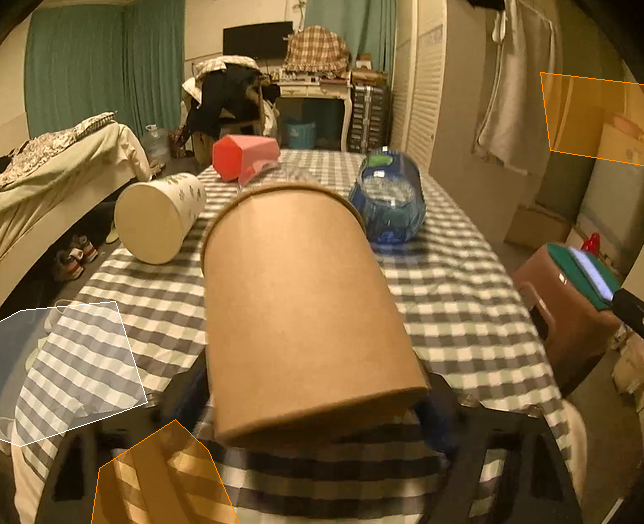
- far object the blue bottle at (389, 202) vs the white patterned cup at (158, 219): the blue bottle
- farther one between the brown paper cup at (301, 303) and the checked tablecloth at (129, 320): the checked tablecloth
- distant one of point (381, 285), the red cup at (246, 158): the red cup at (246, 158)
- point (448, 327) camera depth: 0.15 metres
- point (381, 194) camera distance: 0.20 metres
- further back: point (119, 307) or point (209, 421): point (119, 307)
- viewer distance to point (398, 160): 0.23 metres
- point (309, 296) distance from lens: 0.07 metres
